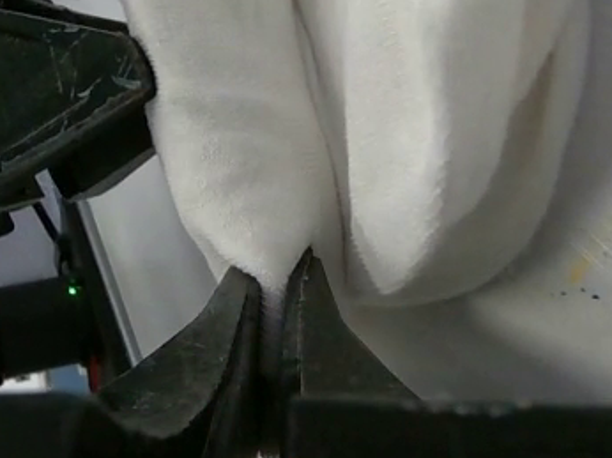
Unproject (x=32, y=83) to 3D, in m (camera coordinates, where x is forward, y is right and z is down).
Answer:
(0.144, -0.057, -0.030)

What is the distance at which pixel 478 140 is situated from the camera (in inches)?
3.71

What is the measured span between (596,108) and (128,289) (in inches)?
13.69

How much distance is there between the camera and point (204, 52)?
14.6 cm

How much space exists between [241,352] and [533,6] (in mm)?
60

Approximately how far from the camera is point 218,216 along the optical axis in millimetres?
138

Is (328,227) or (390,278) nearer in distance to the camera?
(390,278)

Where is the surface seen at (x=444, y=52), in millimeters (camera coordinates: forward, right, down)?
(89, 18, -23)

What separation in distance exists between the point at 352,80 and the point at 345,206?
37 millimetres

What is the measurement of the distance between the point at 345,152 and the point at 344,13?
0.03 m

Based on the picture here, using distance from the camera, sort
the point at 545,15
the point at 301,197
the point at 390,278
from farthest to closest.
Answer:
the point at 301,197 > the point at 390,278 > the point at 545,15

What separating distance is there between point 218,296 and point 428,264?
0.117 feet

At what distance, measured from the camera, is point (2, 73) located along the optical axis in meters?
0.14

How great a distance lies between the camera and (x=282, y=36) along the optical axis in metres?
0.15

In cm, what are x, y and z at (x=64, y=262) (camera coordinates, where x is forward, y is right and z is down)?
(51.5, -17.8, 2.4)

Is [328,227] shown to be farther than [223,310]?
Yes

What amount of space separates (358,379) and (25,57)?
4.05 inches

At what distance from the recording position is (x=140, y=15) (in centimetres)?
14.6

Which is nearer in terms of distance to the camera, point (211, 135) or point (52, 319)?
point (211, 135)

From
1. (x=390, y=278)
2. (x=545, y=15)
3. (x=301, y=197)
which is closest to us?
(x=545, y=15)

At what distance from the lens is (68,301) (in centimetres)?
46.4

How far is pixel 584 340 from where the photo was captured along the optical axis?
0.10 metres

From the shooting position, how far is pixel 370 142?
4.38 inches
